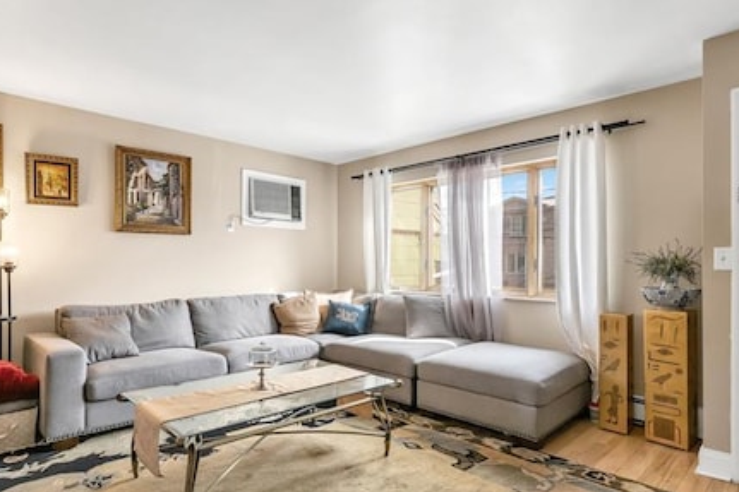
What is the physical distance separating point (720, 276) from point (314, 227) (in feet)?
13.0

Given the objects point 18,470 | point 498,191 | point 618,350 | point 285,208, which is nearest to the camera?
point 18,470

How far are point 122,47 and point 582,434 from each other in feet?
12.1

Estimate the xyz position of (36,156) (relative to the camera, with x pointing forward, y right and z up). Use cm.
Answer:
(355, -247, 66)

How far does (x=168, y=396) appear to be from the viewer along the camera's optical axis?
2.40 meters

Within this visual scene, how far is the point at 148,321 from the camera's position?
3.76 metres

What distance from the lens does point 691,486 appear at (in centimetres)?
229

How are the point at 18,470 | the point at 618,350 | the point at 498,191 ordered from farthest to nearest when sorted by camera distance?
the point at 498,191, the point at 618,350, the point at 18,470

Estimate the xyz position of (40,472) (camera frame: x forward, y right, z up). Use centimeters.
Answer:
(254, -177, -122)

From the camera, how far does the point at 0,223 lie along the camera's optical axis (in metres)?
3.40

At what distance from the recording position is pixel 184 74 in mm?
3062

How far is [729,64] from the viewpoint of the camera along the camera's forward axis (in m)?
2.39

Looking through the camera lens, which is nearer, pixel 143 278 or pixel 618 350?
pixel 618 350

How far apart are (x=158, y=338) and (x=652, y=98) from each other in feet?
13.4

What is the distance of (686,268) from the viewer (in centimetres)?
287

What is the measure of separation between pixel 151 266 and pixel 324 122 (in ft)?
6.49

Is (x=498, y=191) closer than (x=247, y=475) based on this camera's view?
No

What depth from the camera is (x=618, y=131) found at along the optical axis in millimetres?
3356

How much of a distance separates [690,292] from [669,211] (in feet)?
1.97

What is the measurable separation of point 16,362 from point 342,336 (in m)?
2.49

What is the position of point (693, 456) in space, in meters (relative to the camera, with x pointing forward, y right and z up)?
(2.62, 1.90, -1.23)

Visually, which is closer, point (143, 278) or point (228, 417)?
point (228, 417)

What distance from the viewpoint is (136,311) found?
3.77 meters
